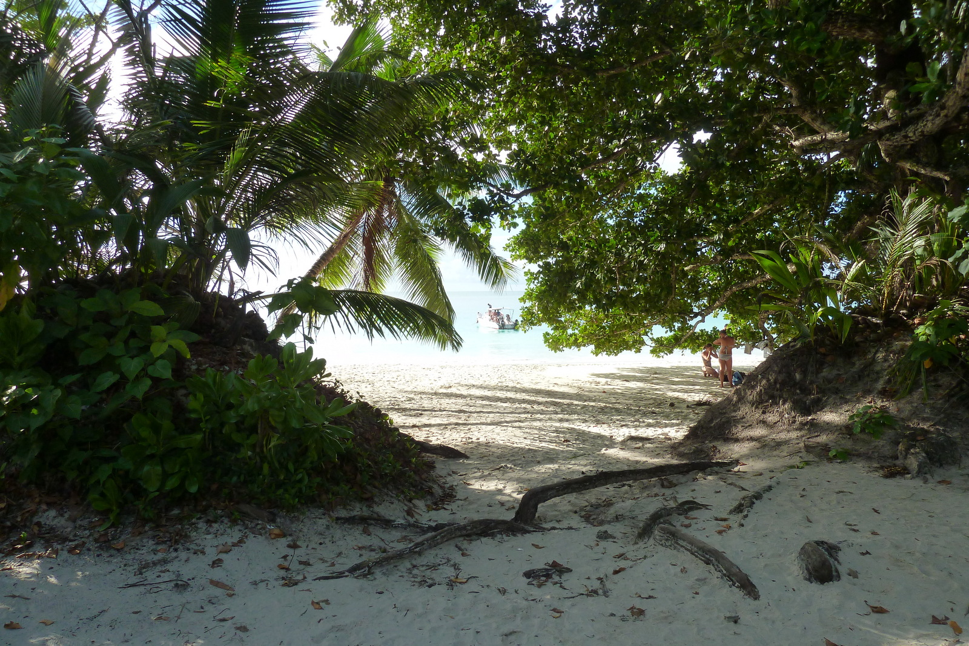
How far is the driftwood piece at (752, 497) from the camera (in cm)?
378.5
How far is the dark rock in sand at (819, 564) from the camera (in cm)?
289.1
